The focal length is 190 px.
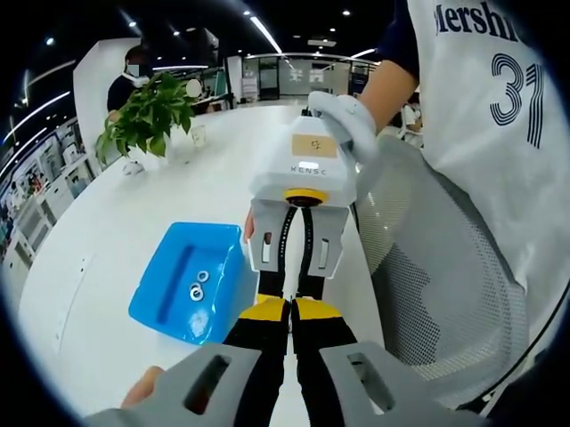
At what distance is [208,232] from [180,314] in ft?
0.427

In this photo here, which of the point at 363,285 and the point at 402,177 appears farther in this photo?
the point at 402,177

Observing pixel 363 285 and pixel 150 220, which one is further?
pixel 150 220

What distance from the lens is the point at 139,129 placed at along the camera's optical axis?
0.383m

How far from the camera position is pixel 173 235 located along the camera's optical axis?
0.255m

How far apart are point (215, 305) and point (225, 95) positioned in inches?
71.44

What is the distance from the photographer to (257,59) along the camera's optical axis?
4.351m

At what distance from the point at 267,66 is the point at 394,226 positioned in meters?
6.375

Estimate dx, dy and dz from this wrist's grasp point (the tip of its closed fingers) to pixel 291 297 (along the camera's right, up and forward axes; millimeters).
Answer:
(2, -50, 111)

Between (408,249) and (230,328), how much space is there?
29.1 centimetres

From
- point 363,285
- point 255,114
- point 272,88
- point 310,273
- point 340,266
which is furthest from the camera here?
point 272,88

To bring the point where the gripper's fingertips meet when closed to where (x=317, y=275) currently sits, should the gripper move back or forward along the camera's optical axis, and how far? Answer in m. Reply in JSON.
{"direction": "forward", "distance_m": 0.039}

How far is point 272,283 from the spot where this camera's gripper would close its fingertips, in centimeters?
4.4

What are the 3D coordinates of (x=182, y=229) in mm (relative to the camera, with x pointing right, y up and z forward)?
(-167, -24, 264)

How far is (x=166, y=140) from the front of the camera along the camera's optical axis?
488mm

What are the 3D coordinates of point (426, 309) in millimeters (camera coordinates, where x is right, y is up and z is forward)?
(192, -131, 181)

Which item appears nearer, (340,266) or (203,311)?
(203,311)

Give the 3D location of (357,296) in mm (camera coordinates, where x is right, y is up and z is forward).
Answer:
(95, -112, 223)

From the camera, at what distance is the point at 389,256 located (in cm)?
28.3

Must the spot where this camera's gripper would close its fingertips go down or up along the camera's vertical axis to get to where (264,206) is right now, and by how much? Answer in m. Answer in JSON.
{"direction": "up", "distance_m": 0.065}

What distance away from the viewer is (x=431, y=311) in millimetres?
170

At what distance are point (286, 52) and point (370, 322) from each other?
6481 mm

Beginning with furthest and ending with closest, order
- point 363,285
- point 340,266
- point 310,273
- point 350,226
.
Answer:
point 350,226, point 340,266, point 363,285, point 310,273

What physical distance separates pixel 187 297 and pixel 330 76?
634.5 cm

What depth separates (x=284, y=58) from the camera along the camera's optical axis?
14.199 ft

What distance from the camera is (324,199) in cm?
11.4

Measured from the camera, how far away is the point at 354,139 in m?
0.109
